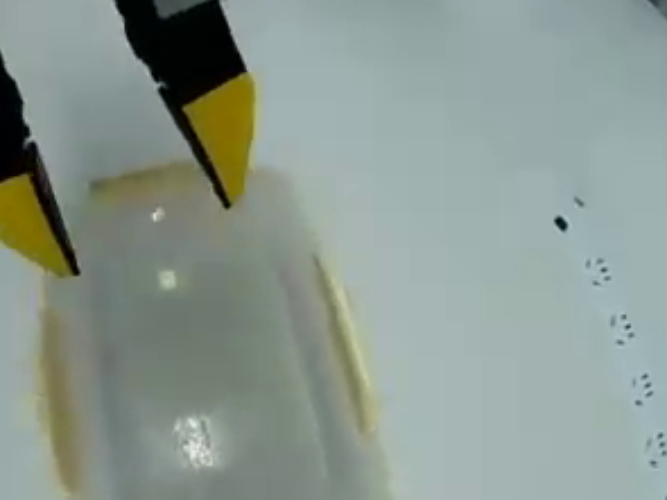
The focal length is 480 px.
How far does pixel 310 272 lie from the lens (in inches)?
10.26

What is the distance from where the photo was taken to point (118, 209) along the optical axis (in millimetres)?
257

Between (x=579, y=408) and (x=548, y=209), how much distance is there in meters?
0.136

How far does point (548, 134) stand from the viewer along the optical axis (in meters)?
0.357

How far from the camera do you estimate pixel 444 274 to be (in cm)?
27.6

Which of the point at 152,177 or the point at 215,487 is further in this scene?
the point at 152,177

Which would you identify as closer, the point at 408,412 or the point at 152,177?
the point at 408,412

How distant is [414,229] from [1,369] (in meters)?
0.250

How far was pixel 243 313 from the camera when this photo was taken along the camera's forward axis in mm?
242

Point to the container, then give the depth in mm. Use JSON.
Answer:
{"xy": [204, 397], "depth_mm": 218}

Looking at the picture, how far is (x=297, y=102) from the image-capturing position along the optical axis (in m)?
0.319

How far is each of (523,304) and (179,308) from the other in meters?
0.203

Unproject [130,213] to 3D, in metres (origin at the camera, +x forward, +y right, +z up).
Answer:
(0.257, -0.116, 0.022)

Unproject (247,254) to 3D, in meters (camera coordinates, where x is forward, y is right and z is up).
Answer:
(0.259, -0.047, -0.003)

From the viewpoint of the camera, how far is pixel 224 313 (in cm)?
24.0

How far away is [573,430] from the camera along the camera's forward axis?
247 mm

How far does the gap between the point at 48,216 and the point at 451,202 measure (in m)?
0.243

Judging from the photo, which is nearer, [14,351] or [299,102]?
[14,351]
